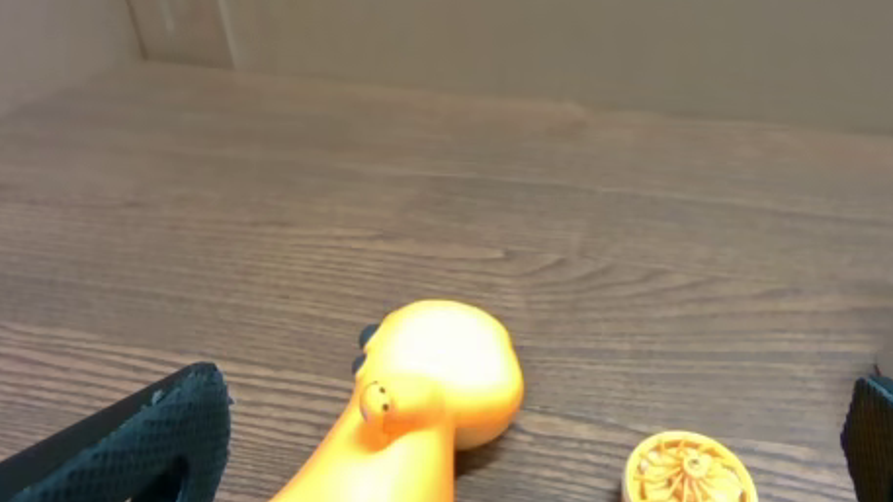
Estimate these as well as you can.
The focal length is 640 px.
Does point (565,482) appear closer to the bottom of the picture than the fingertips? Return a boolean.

True

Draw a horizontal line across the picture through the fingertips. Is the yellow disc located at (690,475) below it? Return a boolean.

True

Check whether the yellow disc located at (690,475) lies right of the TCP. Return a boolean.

True

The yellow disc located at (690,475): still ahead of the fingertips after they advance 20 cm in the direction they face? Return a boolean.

False

